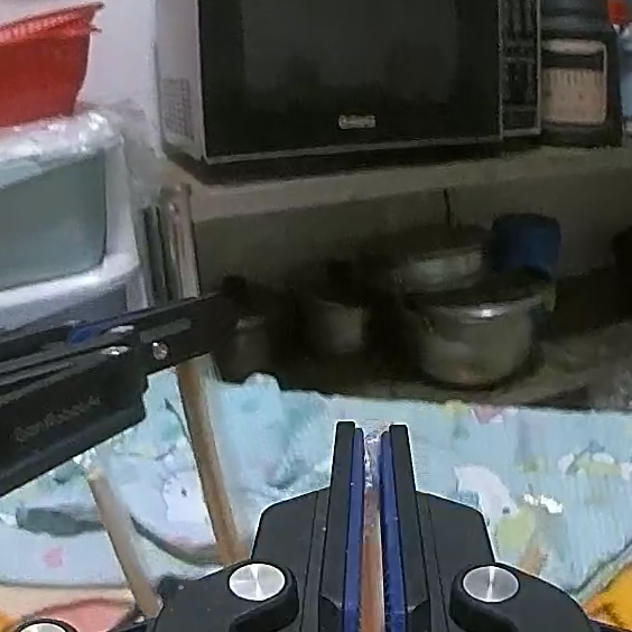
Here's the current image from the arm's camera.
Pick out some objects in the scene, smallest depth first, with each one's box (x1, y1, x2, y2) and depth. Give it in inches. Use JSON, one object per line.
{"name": "metal pot", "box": [405, 276, 545, 389], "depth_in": 38.4}
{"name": "metal pot", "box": [365, 226, 486, 297], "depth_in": 41.0}
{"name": "metal pot", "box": [299, 261, 372, 359], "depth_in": 42.6}

